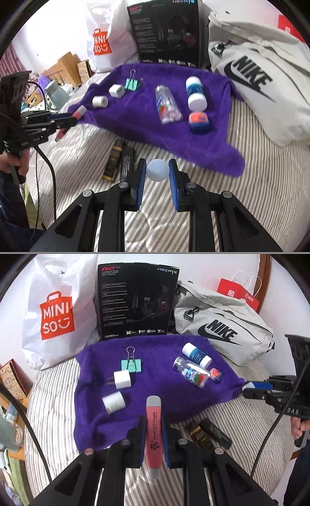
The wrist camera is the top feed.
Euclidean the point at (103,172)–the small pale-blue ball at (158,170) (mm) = 121
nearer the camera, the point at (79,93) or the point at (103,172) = point at (103,172)
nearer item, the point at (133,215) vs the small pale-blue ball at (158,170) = small pale-blue ball at (158,170)
